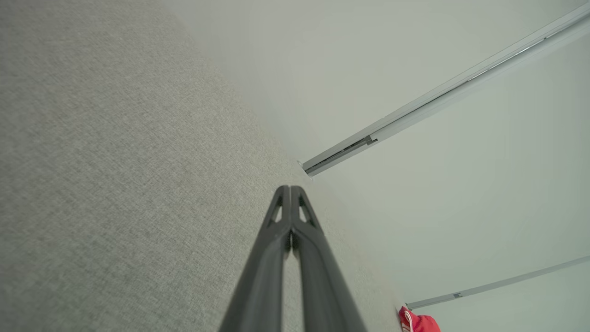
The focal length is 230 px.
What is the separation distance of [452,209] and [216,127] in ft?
3.083

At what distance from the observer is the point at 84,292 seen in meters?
0.111

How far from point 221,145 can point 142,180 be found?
0.107 m

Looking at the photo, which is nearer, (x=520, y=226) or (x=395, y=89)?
(x=395, y=89)

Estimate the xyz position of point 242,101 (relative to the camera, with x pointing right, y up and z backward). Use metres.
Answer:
(-0.086, 0.123, -0.371)

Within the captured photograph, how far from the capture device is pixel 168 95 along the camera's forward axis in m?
0.227

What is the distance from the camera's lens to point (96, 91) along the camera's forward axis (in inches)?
6.50

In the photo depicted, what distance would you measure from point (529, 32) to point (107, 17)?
90.3cm

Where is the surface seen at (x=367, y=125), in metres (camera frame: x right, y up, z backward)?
(0.236, 0.164, -0.729)

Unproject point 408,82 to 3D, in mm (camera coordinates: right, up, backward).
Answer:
(331, 273, -646)

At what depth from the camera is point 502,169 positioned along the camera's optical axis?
0.754 meters

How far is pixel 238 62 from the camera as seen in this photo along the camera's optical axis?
673mm

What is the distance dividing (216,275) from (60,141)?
135 mm

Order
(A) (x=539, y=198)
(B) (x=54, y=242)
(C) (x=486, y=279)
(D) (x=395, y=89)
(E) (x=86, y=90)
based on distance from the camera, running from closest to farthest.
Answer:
(B) (x=54, y=242), (E) (x=86, y=90), (D) (x=395, y=89), (A) (x=539, y=198), (C) (x=486, y=279)

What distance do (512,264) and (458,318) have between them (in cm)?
48.3

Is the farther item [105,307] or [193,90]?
[193,90]

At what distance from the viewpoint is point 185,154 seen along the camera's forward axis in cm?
20.5

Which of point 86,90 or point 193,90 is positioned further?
point 193,90

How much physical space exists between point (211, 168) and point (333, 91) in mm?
560

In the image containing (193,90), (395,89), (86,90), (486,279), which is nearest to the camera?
(86,90)

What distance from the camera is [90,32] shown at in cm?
18.7

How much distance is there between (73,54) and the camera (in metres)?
0.164

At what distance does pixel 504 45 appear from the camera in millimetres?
572
